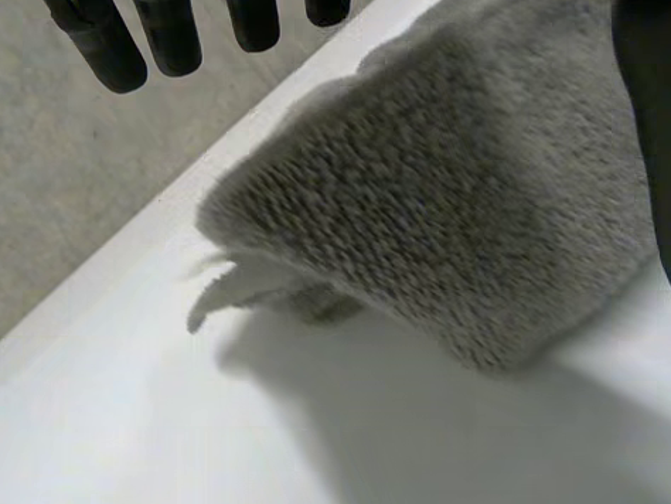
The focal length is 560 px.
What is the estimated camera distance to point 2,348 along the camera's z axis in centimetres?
61.9

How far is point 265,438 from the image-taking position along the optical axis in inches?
10.17

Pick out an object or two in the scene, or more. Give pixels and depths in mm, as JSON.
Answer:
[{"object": "grey carpeted floor", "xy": [0, 166], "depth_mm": 601}]

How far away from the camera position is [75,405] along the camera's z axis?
403mm

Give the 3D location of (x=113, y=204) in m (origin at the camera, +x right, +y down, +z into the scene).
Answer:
(-0.264, -0.057, 0.662)

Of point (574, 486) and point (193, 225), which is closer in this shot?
point (574, 486)

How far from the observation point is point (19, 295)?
644 mm

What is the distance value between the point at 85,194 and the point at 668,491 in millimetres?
639

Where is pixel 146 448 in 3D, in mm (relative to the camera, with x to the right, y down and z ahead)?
(-104, 108, 311)

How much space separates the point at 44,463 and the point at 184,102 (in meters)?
0.436

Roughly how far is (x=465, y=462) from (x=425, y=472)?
0.015 m

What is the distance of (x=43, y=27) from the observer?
0.582 metres

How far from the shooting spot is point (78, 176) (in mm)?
637

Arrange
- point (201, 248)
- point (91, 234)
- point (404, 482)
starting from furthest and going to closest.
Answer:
point (91, 234) → point (201, 248) → point (404, 482)

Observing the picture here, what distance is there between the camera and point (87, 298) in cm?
56.1

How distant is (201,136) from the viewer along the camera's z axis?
26.97 inches

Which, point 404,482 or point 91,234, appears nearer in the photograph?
point 404,482

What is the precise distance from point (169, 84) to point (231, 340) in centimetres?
42.9
